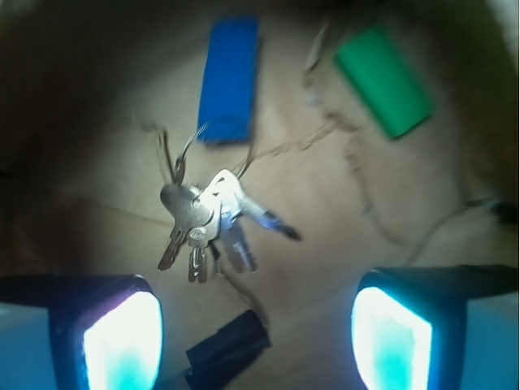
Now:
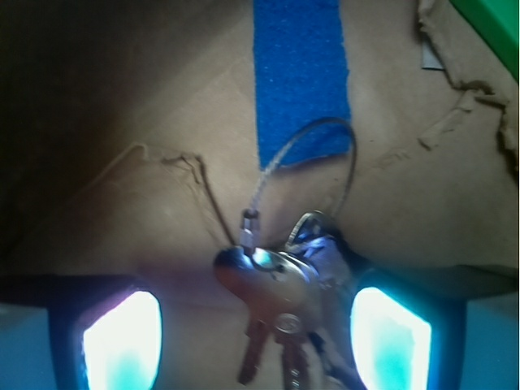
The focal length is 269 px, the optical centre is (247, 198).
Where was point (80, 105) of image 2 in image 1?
[99, 86]
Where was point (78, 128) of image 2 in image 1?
[94, 99]
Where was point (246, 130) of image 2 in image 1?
[195, 120]
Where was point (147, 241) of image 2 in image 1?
[123, 175]
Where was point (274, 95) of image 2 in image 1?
[208, 102]
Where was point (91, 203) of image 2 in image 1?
[92, 146]
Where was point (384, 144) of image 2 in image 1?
[275, 143]
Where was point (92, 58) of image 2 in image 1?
[112, 60]
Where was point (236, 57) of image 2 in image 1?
[198, 76]
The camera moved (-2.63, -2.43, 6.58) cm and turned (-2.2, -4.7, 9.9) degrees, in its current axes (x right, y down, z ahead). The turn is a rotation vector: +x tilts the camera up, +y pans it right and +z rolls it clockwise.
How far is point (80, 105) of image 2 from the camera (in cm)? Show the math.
Same point in image 1: (99, 86)
Lens distortion: too large to triangulate
Depth: about 9.2 cm
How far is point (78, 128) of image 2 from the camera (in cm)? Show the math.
Same point in image 1: (94, 99)
Lens distortion: too large to triangulate
Depth: about 9.5 cm
